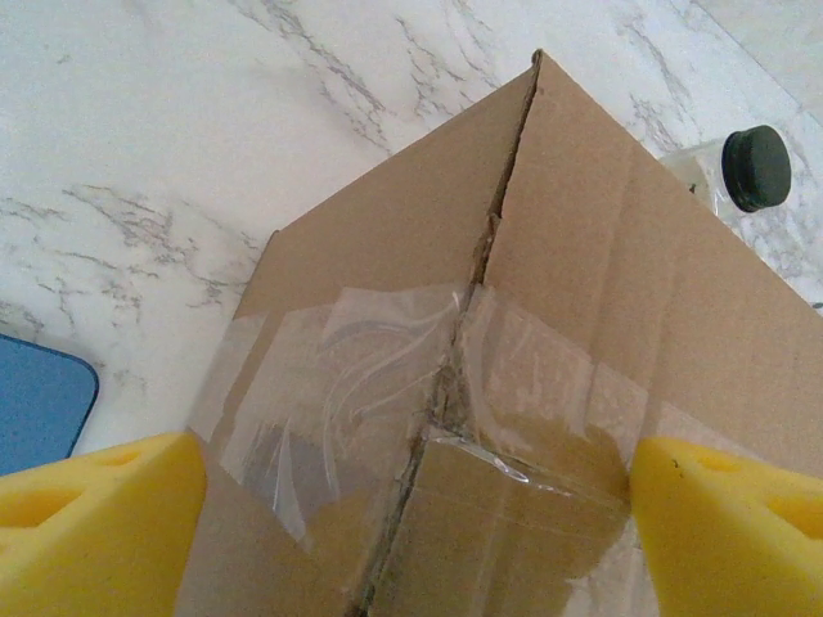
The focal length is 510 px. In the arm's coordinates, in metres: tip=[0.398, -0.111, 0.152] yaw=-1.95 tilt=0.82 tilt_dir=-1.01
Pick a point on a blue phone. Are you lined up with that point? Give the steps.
Blue phone: pixel (49, 388)
Where the gripper would land, going straight down: (414, 463)
Error right in the image ≈ -0.068 m
Error up in the image ≈ 0.008 m
Image right, in the arm's axes = (cos(yaw), sin(yaw)) = (cos(-1.95), sin(-1.95)) = (-0.370, -0.929)
Image up, in the arm's axes = (-sin(yaw), cos(yaw)) = (0.929, -0.370)
Move = error right × image right + error up × image up = -0.068 × (-0.370, -0.929) + 0.008 × (0.929, -0.370) = (0.033, 0.060) m
Target = tip + move = (0.398, -0.111) + (0.033, 0.060) = (0.431, -0.051) m
Length of the move = √(0.033² + 0.060²) = 0.068 m
Lined up (within 0.02 m)? 0.068 ≥ 0.02, so no
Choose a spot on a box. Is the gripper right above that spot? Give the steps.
Box: pixel (458, 343)
Where the gripper would land, going straight down: (414, 463)
Error right in the image ≈ -0.009 m, after correcting for the viewing angle (in raw pixels, the point is right of the landing spot)
Error up in the image ≈ 0.021 m
Image right, in the arm's axes = (cos(yaw), sin(yaw)) = (cos(-1.95), sin(-1.95)) = (-0.370, -0.929)
Image up, in the arm's axes = (-sin(yaw), cos(yaw)) = (0.929, -0.370)
Move = error right × image right + error up × image up = -0.009 × (-0.370, -0.929) + 0.021 × (0.929, -0.370) = (0.023, 0.001) m
Target = tip + move = (0.398, -0.111) + (0.023, 0.001) = (0.421, -0.110) m
Length of the move = √(0.023² + 0.001²) = 0.023 m
Lined up (within 0.02 m)? 0.023 ≥ 0.02, so no
